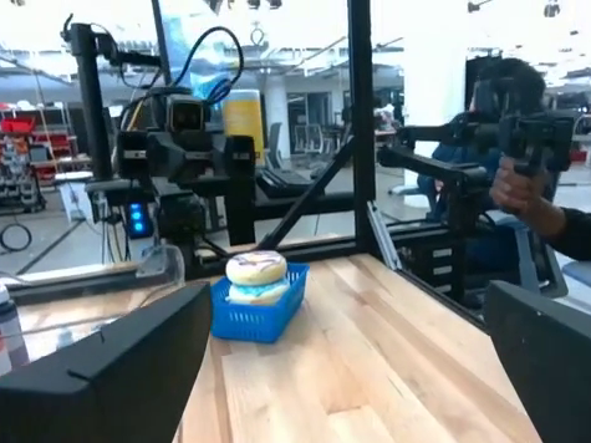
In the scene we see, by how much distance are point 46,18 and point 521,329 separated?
18.273ft

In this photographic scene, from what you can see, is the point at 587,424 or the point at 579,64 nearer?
the point at 587,424

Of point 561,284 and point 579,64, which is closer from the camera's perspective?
point 561,284

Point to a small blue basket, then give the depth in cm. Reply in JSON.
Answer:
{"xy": [264, 316], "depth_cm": 49.1}

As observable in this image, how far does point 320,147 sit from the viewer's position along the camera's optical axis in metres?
4.286

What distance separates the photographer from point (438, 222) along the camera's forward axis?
922 mm

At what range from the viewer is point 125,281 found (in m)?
0.718

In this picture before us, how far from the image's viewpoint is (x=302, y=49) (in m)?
4.385

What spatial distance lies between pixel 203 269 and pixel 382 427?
0.475m

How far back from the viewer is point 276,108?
4.244m

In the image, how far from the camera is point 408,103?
4.231 metres

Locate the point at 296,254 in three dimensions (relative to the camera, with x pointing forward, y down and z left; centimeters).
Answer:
(79.2, 6.5, -0.3)

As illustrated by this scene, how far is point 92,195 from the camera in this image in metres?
1.070

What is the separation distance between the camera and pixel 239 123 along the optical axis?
1.096m

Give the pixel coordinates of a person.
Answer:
[534, 184]

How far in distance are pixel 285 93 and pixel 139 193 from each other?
3457mm

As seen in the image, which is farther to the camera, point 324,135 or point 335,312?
point 324,135

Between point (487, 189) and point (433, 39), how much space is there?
12.205 feet

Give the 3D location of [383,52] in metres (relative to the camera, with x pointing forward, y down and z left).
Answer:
(4.179, -1.762, -0.925)
